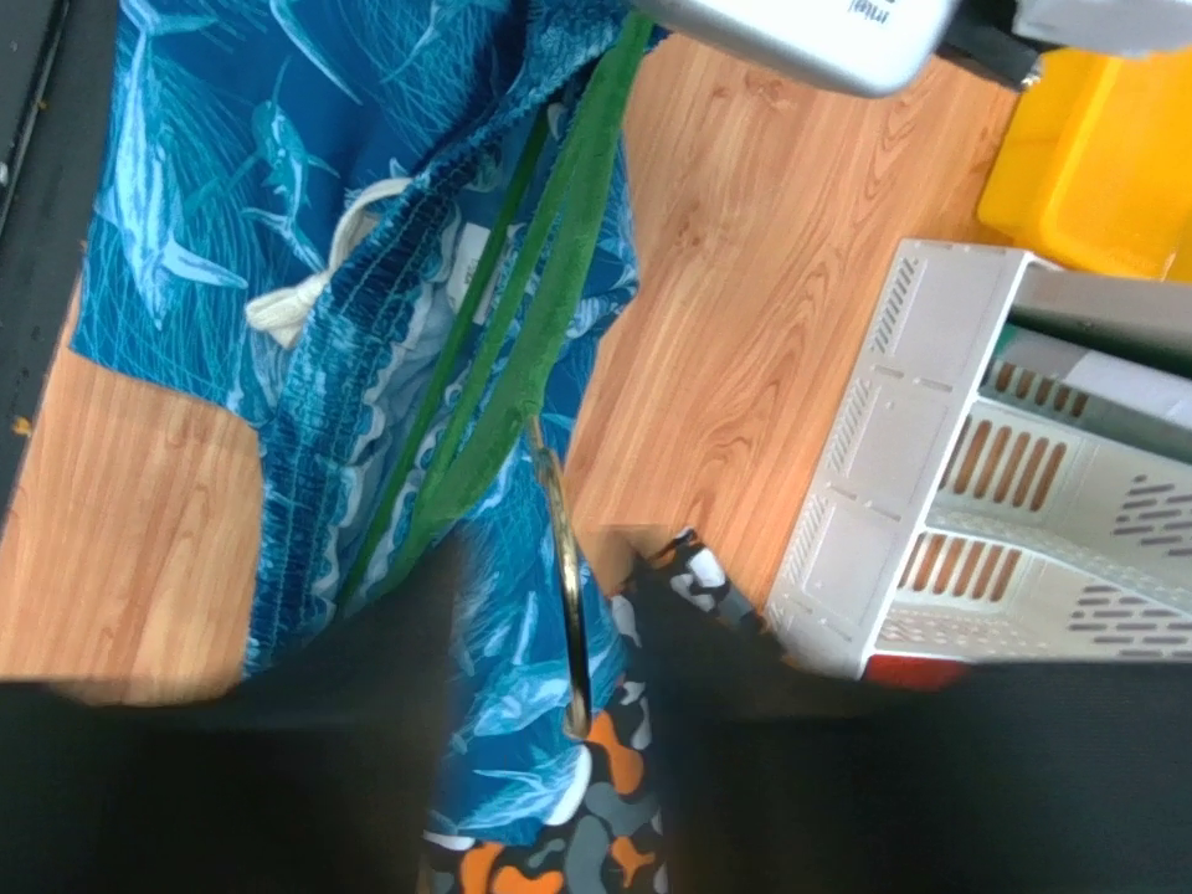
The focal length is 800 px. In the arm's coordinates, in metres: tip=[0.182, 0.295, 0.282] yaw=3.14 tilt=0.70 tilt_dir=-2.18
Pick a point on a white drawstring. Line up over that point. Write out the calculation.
White drawstring: pixel (286, 308)
Spot straight below the gripper: (329, 346)
Gap right in the picture: about -0.013 m
Gap up in the picture: about 0.014 m
Picture right, in the arm's axes = (cos(yaw), sin(yaw)) = (cos(3.14), sin(3.14)) = (-1.000, 0.002)
Picture up, in the arm's axes = (-sin(yaw), cos(yaw)) = (-0.002, -1.000)
Move = gap right * picture right + gap up * picture up = -0.013 * (-1.000, 0.002) + 0.014 * (-0.002, -1.000) = (0.013, -0.014) m
Target = tip + move = (0.182, 0.295) + (0.013, -0.014) = (0.195, 0.281) m
Length of the move = sqrt(0.013^2 + (-0.014)^2) = 0.019 m
Lined up to begin with (within 0.02 m)? 0.019 < 0.02, so yes
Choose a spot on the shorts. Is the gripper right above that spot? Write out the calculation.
Shorts: pixel (226, 206)
Spot straight below the gripper: (329, 346)
Gap right in the picture: about -0.030 m
Gap up in the picture: about 0.055 m
Picture right, in the arm's axes = (cos(yaw), sin(yaw)) = (cos(3.14), sin(3.14)) = (-1.000, 0.002)
Picture up, in the arm's axes = (-sin(yaw), cos(yaw)) = (-0.002, -1.000)
Move = gap right * picture right + gap up * picture up = -0.030 * (-1.000, 0.002) + 0.055 * (-0.002, -1.000) = (0.030, -0.055) m
Target = tip + move = (0.182, 0.295) + (0.030, -0.055) = (0.212, 0.240) m
Length of the move = sqrt(0.030^2 + (-0.055)^2) = 0.063 m
Lined up (within 0.02 m)? 0.063 >= 0.02, so no
